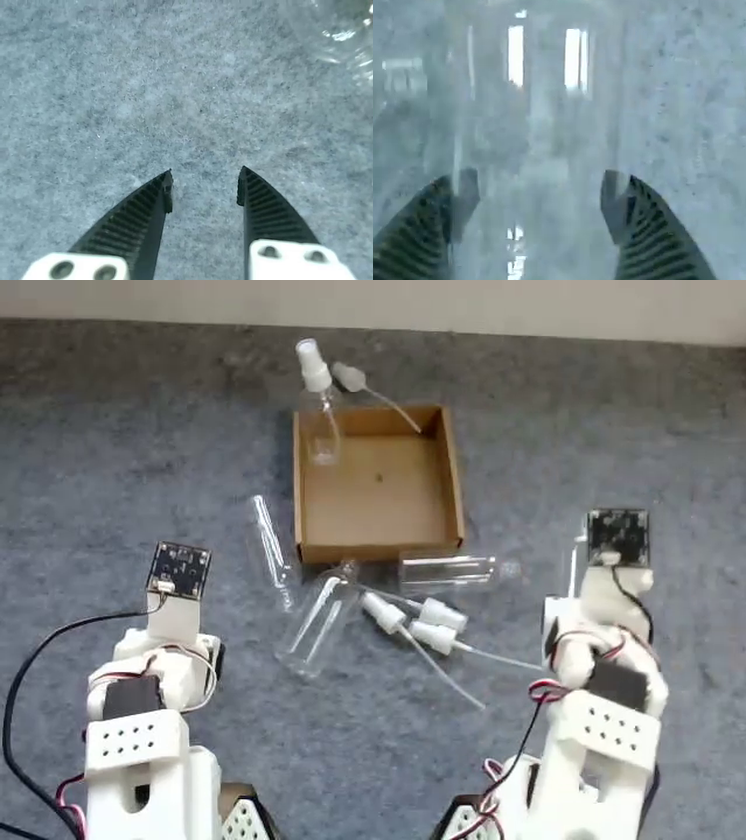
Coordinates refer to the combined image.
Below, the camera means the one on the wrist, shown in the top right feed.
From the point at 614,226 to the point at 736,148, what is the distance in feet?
0.390

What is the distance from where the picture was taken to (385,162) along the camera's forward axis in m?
0.186

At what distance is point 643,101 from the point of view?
0.214 metres

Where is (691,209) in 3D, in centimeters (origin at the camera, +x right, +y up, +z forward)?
(6.0, -3.1, 20.9)

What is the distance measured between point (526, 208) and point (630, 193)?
0.031 meters

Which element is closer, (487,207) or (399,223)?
(399,223)

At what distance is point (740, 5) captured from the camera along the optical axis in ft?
0.771

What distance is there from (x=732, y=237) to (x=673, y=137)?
0.052 metres

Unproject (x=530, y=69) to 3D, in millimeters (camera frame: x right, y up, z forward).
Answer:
(-9, 22, 140)

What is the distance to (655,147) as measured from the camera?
0.211m

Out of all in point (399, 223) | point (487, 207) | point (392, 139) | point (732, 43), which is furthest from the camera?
point (732, 43)

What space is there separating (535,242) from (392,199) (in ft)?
0.259

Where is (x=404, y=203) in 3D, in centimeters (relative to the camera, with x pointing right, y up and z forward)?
(-6.3, -2.5, 18.5)

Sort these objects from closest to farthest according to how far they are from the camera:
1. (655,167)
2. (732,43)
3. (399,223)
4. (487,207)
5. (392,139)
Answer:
1. (399,223)
2. (487,207)
3. (392,139)
4. (655,167)
5. (732,43)

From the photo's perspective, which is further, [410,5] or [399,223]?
[410,5]

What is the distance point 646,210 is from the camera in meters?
0.119

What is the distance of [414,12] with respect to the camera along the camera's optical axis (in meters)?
0.200

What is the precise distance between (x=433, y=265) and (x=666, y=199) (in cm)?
13.0

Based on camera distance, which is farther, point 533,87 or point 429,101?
point 429,101

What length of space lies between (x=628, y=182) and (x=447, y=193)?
0.052 m

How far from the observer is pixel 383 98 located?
191 mm

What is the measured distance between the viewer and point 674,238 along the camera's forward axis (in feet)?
0.354

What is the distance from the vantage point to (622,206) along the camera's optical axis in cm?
12.6
